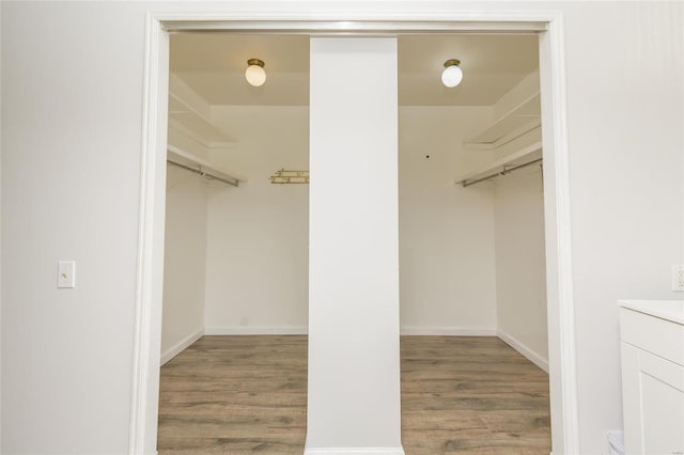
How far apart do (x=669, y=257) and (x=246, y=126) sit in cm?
364

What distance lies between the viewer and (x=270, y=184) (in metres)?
3.63

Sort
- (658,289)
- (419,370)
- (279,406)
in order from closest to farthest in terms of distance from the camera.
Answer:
(658,289)
(279,406)
(419,370)

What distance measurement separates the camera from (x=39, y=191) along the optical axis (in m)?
1.40

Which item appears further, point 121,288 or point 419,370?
point 419,370

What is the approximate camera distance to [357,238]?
1558mm

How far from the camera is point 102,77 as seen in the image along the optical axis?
143 centimetres

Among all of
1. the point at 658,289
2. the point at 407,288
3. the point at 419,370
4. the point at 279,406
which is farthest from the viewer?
the point at 407,288

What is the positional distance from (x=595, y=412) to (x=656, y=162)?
3.75ft

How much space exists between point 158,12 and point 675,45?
2361 mm

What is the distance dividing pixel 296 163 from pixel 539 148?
2.42m

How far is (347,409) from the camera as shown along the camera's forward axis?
1538 millimetres

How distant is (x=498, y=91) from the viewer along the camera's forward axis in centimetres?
314

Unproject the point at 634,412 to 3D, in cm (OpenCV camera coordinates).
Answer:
(115, 73, 123)

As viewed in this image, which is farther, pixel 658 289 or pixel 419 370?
pixel 419 370

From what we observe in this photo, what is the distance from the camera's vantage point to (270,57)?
251 centimetres

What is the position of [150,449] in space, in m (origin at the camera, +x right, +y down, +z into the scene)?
(-0.86, 1.00, 1.40)

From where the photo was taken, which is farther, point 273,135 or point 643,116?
point 273,135

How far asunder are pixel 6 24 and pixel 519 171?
3.62m

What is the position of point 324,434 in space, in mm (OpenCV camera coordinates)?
(-87, 1015, 1530)

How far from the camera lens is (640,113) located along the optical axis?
1.41 m

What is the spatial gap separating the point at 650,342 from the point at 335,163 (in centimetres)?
146

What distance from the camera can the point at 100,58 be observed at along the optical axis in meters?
1.43
